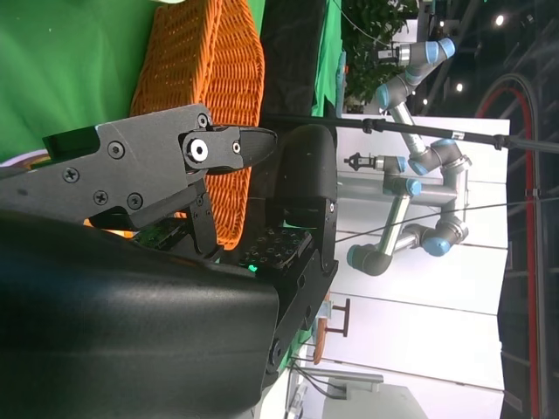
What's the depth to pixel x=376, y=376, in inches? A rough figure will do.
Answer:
approx. 51 in
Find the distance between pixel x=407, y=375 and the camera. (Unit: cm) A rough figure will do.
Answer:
approx. 174 cm
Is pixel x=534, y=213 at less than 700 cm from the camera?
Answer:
yep
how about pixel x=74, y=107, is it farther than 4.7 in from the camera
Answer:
yep
